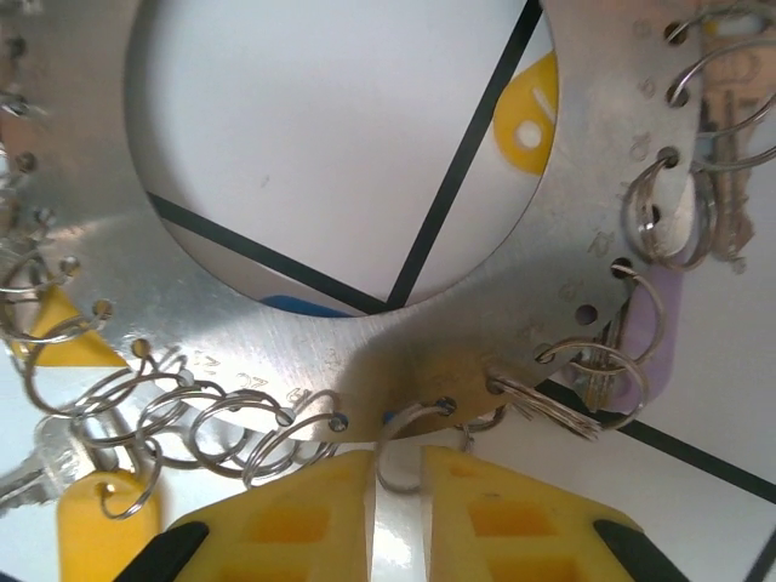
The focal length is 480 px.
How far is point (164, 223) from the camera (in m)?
0.105
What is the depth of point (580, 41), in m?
0.099
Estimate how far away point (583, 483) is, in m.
0.107
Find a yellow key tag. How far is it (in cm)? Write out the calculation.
Position in the image: (98, 546)
Edge pixels: (58, 526), (159, 526)
Apparent size = 159 − 58 = 101 px
Actual size ≈ 2.4 cm
Distance = focal length × actual size / apparent size = 480 × 2.4 / 101 = 11.4 cm
